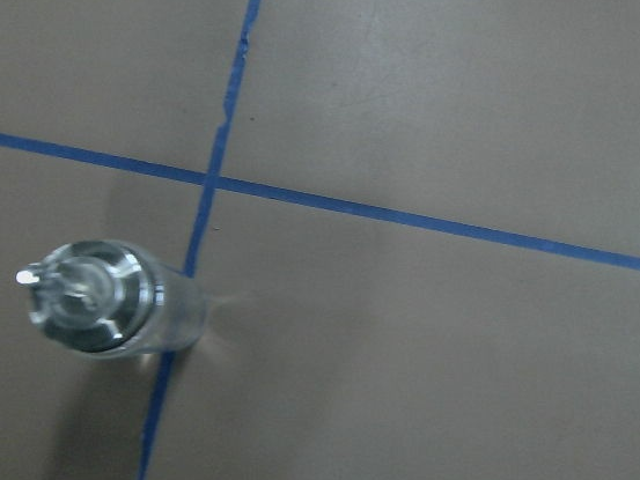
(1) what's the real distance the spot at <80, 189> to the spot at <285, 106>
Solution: 174 millimetres
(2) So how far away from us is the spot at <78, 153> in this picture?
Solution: 425 millimetres
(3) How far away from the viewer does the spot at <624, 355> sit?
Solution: 429 millimetres
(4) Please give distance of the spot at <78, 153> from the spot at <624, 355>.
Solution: 467 millimetres
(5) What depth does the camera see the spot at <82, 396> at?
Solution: 397 millimetres
